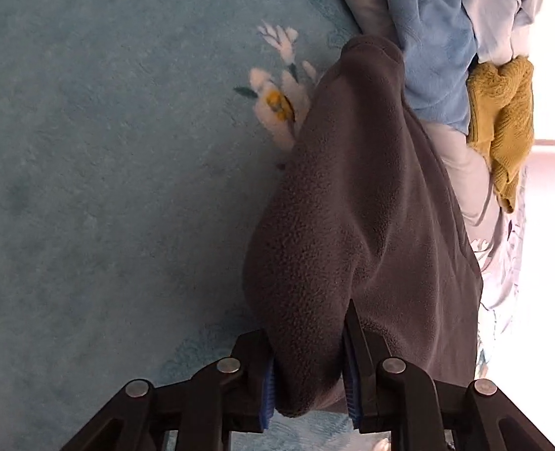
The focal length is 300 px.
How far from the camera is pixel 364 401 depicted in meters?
0.065

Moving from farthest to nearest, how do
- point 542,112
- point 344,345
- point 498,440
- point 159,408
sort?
point 542,112, point 344,345, point 159,408, point 498,440

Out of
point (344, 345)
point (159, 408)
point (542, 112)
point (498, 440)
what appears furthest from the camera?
point (542, 112)

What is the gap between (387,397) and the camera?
0.066 m

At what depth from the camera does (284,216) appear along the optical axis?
103mm

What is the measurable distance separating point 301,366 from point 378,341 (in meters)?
0.026

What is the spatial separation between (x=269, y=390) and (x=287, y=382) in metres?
0.012

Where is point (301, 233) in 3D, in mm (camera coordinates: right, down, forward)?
(8, 3, 101)

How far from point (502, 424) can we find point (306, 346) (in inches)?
2.43

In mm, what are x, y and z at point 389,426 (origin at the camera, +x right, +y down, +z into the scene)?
(27, 52, 62)

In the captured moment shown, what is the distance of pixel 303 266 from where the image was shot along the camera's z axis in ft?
0.318

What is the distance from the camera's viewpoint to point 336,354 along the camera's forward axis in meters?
0.091

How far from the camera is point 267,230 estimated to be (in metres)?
0.102

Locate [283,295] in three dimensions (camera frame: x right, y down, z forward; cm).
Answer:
(0.2, 2.2, 9.3)

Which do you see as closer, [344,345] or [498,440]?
[498,440]

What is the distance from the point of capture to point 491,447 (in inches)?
1.53

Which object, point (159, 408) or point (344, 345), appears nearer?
point (159, 408)

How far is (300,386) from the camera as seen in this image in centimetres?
8.5

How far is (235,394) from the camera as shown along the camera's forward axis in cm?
7.1

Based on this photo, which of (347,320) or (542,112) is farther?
(542,112)

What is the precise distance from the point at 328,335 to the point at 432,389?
3.8 cm

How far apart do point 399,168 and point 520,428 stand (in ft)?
0.405

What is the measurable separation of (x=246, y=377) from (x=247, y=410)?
0.011 meters
